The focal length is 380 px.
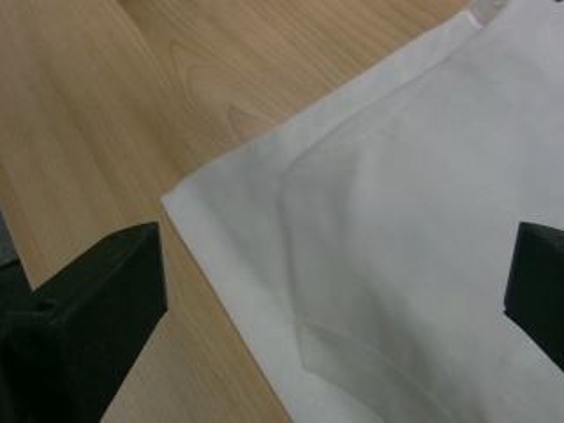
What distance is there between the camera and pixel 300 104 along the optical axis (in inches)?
8.23

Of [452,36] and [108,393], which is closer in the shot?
[108,393]

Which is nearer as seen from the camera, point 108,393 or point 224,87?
point 108,393

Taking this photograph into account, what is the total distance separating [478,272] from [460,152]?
0.061 meters

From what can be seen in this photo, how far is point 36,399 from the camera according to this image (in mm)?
60

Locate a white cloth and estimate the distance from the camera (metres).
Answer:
(474, 219), 0.168 metres

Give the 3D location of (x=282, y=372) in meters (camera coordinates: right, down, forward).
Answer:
(0.001, 0.065, 0.153)

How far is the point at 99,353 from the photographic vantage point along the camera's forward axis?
6.8 centimetres

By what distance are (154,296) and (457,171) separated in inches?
5.89

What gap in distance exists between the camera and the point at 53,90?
0.784 feet

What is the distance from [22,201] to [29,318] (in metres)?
0.178

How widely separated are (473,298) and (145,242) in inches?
5.20

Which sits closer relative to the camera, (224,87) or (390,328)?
(390,328)

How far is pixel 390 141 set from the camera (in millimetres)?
191

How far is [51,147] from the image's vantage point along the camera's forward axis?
0.719ft

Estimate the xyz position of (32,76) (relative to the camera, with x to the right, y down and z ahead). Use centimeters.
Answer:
(-15.6, -8.5, 24.7)

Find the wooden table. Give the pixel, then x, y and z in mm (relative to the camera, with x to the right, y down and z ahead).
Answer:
[106,97], at (-103, -67, 230)

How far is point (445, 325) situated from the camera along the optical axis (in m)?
0.151

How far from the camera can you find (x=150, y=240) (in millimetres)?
89
